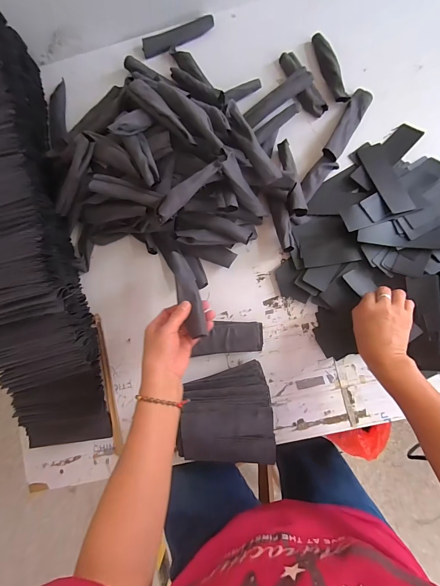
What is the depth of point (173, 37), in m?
0.596
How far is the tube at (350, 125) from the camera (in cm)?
56.1
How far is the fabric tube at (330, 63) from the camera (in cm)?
57.4
